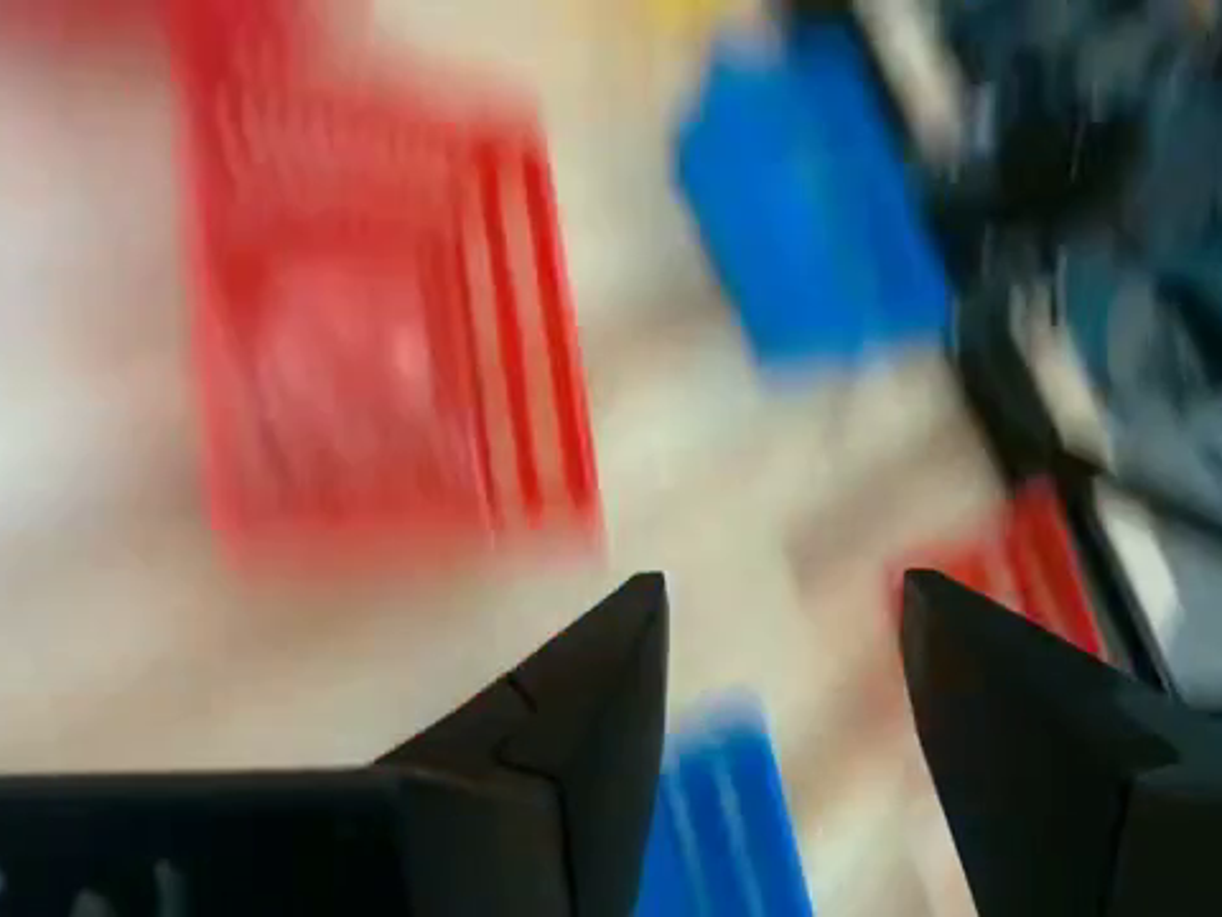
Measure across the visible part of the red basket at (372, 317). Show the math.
True size: about 13.7 cm
Edges: (196, 288), (562, 258)
Size in the image = sqrt((562 - 196)^2 + (288 - 258)^2) = 367 px
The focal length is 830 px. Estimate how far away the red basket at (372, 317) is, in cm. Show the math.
Depth = focal length * true size / size in the image = 830 * 13.7 / 367 = 31.0 cm
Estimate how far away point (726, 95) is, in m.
0.384
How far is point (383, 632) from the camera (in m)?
0.276
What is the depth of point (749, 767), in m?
0.292
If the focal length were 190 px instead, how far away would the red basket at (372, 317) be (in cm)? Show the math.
Depth = focal length * true size / size in the image = 190 * 13.7 / 367 = 7.1 cm
